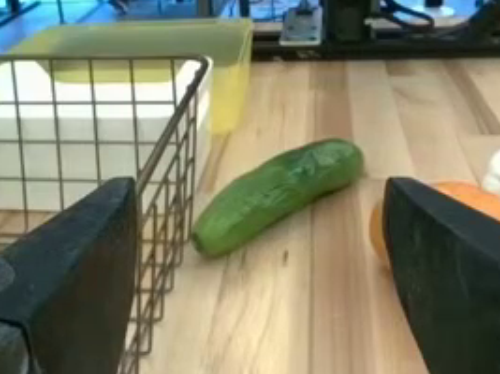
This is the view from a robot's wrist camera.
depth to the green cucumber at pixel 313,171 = 43 centimeters
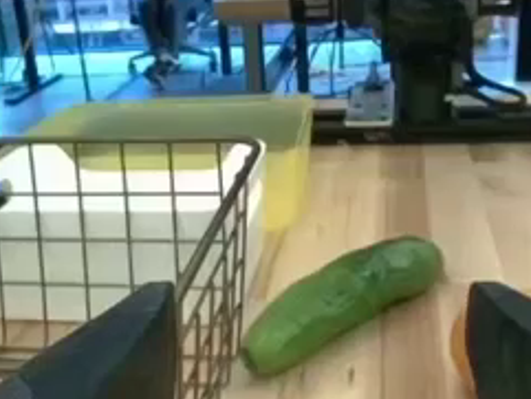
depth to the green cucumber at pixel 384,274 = 43 centimeters
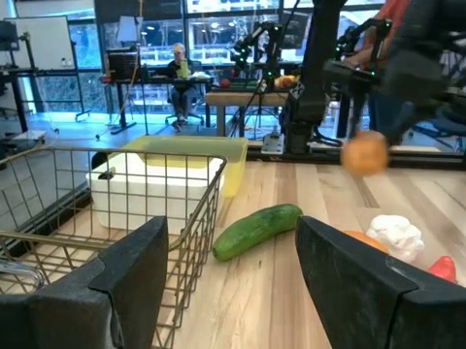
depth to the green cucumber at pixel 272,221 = 42 centimeters
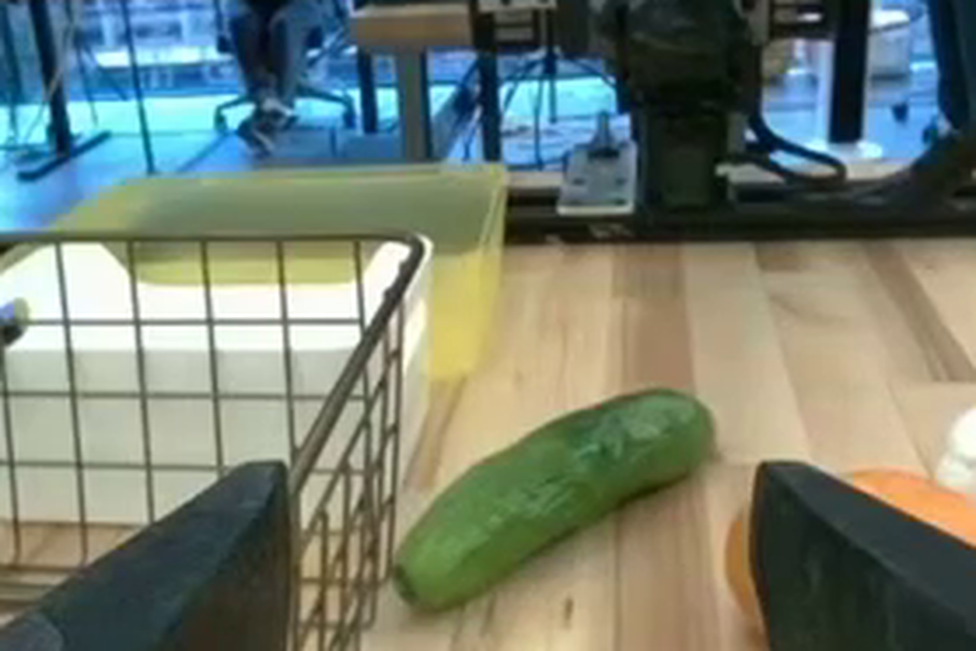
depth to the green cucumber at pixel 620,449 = 43 centimeters
